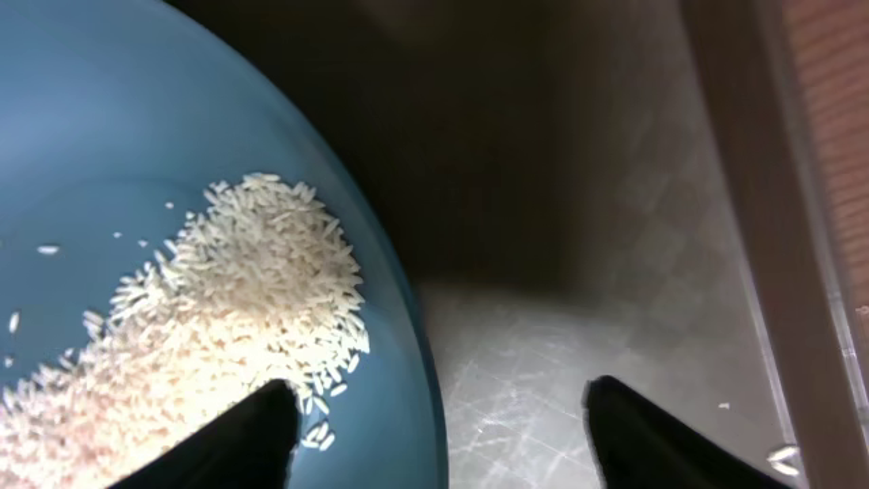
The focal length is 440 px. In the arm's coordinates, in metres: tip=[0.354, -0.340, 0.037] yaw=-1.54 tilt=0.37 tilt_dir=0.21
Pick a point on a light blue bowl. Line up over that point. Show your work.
Light blue bowl: pixel (118, 154)
Where the gripper would land: (433, 401)
Gap right in the image: about -0.099 m
Gap up in the image: about 0.057 m
Image right, in the arm's axes = (cos(yaw), sin(yaw)) = (cos(-1.54), sin(-1.54)) = (0.031, -1.000)
Image up, in the arm's axes = (-sin(yaw), cos(yaw)) = (1.000, 0.031)
Move = gap right * image right + gap up * image up = -0.099 * (0.031, -1.000) + 0.057 * (1.000, 0.031) = (0.054, 0.101) m
Target = tip + move = (0.354, -0.340) + (0.054, 0.101) = (0.408, -0.239) m
Length of the move = sqrt(0.054^2 + 0.101^2) = 0.115 m
Already lined up (within 0.02 m)? 0.115 >= 0.02, so no
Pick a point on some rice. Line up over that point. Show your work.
Rice: pixel (234, 318)
Where the gripper would land: (433, 401)
Gap right in the image: about -0.063 m
Gap up in the image: about 0.008 m
Image right, in the arm's axes = (cos(yaw), sin(yaw)) = (cos(-1.54), sin(-1.54)) = (0.031, -1.000)
Image up, in the arm's axes = (-sin(yaw), cos(yaw)) = (1.000, 0.031)
Move = gap right * image right + gap up * image up = -0.063 * (0.031, -1.000) + 0.008 * (1.000, 0.031) = (0.006, 0.063) m
Target = tip + move = (0.354, -0.340) + (0.006, 0.063) = (0.360, -0.277) m
Length of the move = sqrt(0.006^2 + 0.063^2) = 0.063 m
Already lined up (within 0.02 m)? 0.063 >= 0.02, so no
